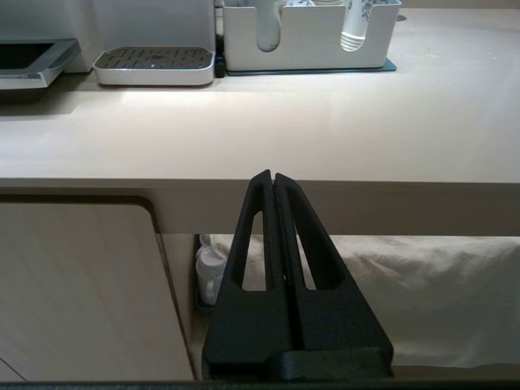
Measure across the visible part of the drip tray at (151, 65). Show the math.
Real span ≈ 18.8 cm
Edge pixels: (93, 65), (213, 66)
Span in pixels = sqrt((213 - 93)^2 + (66 - 65)^2) = 120 px
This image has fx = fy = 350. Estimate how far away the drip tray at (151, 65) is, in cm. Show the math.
Distance = focal length * real span / span in pixels = 350 * 18.8 / 120 = 54.8 cm
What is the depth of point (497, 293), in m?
0.705
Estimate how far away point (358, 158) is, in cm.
42.2
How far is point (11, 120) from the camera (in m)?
0.487
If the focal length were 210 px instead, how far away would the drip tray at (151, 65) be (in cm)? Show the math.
Distance = focal length * real span / span in pixels = 210 * 18.8 / 120 = 32.9 cm
